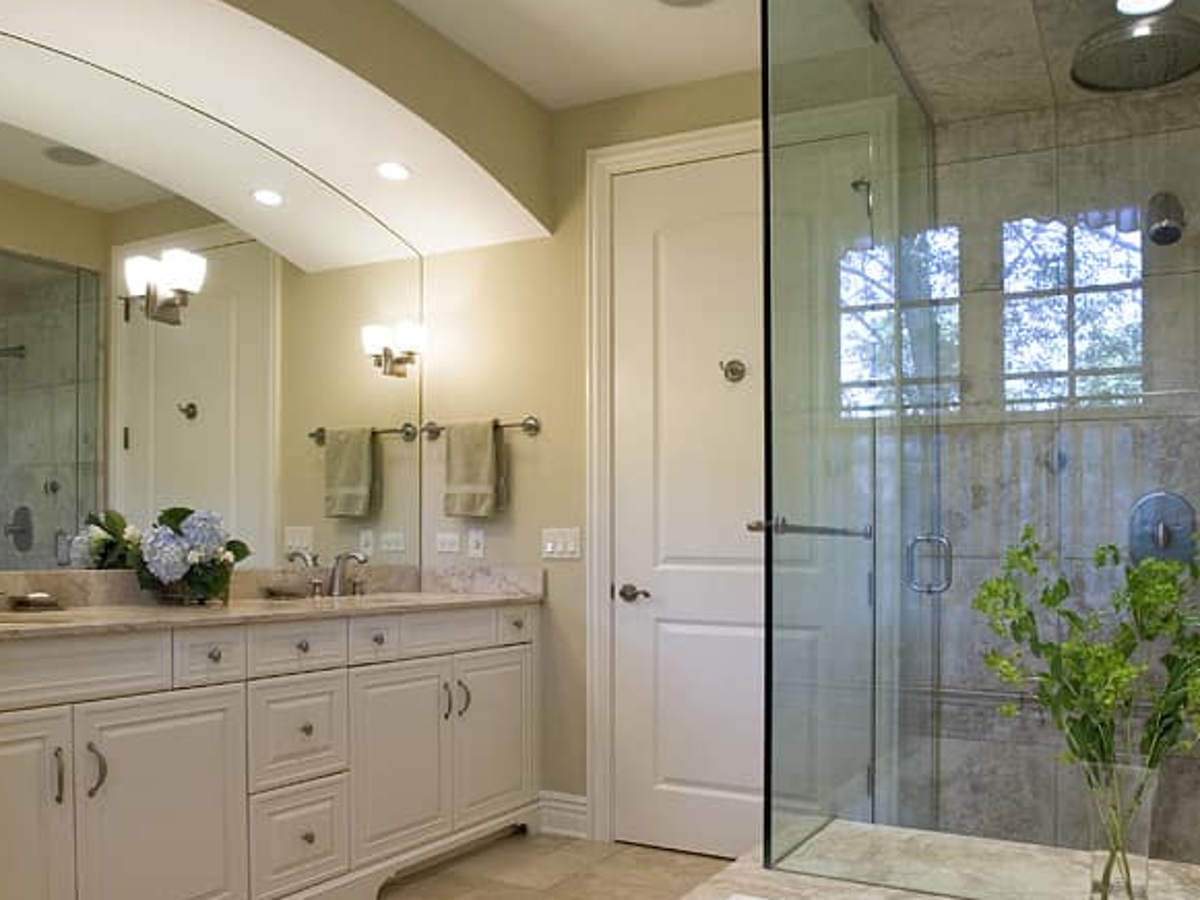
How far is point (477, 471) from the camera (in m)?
3.990
